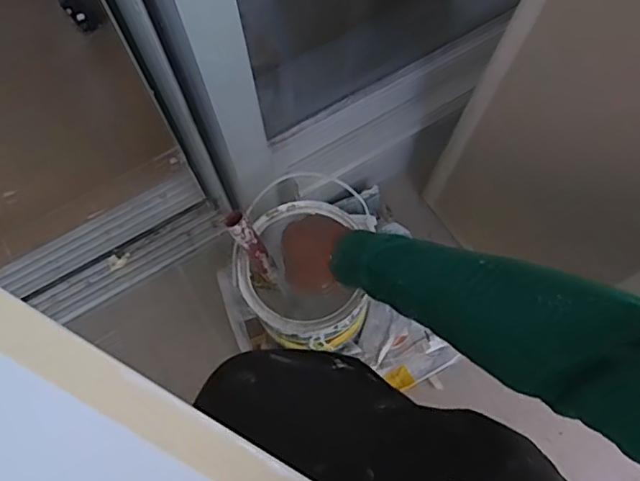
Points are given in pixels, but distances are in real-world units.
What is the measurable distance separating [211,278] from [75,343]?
24.29 inches

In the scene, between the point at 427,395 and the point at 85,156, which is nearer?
the point at 427,395

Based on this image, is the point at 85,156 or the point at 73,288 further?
the point at 85,156

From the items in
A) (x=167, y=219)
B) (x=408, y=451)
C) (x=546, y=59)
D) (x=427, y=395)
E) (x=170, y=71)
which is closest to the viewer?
(x=408, y=451)

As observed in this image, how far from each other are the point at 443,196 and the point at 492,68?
28.6 centimetres

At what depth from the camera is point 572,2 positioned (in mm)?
631

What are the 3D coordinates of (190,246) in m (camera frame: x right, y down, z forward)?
(-0.212, 0.010, 0.929)

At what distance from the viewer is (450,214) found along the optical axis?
0.910 metres

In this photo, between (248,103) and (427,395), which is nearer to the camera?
(248,103)

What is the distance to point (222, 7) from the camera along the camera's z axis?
1.591ft

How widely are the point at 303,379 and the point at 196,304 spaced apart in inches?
20.32

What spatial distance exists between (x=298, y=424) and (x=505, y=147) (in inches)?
22.82

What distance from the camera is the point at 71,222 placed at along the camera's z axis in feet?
3.115

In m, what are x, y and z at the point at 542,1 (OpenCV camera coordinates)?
(0.213, -0.228, 0.545)

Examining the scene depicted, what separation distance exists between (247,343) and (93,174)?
407 millimetres

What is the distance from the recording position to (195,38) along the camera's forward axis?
1.635 ft

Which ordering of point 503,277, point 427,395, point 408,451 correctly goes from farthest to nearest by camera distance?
point 427,395, point 503,277, point 408,451

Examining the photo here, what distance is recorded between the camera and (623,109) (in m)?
0.661

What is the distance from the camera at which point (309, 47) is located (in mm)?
1012

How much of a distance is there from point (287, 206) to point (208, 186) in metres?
0.179

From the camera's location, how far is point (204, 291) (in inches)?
35.70

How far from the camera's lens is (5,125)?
96.7 cm

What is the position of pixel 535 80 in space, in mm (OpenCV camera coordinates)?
(280, -208, 738)
